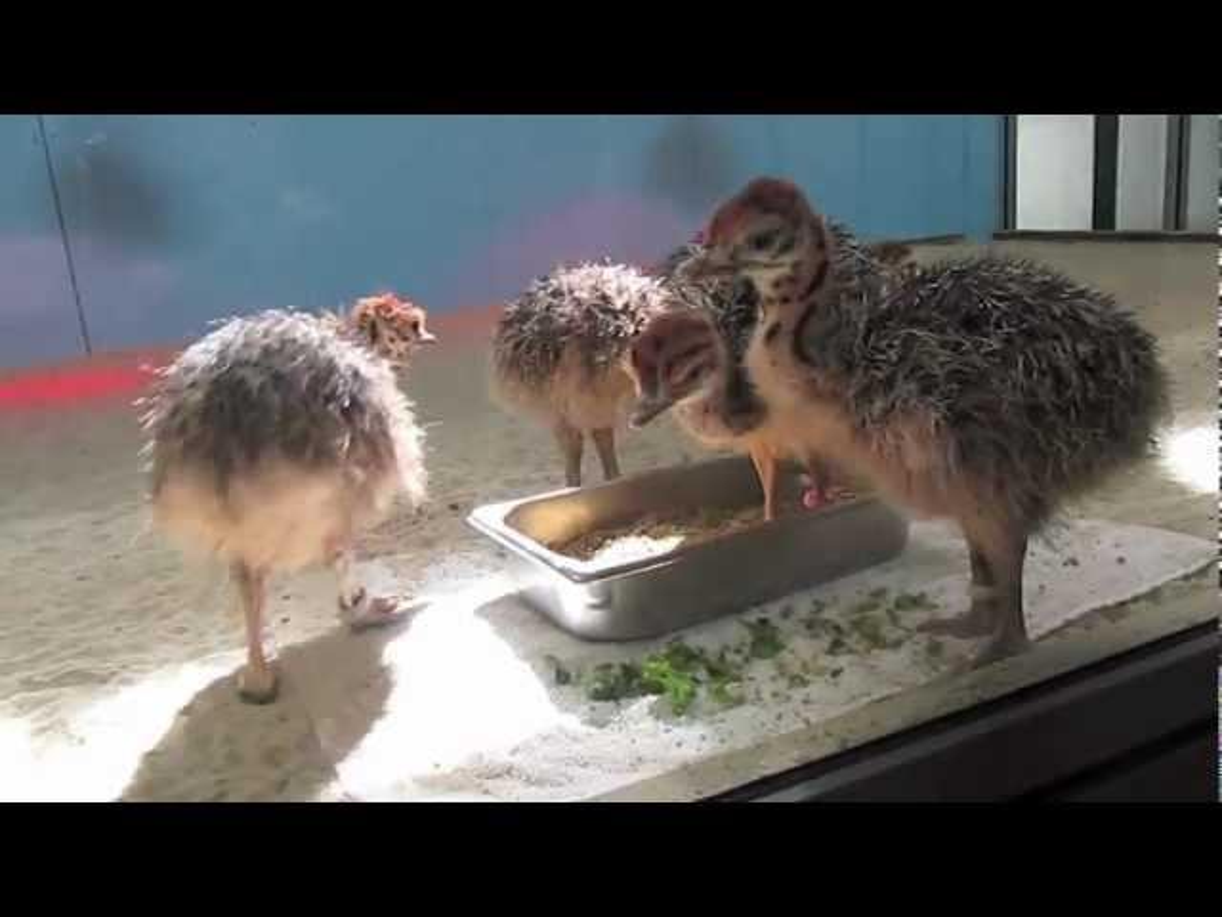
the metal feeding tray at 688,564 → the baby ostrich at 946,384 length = 0.234 meters
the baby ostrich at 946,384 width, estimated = 0.162 meters
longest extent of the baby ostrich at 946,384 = 0.278 meters
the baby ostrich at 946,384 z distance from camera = 0.960 meters
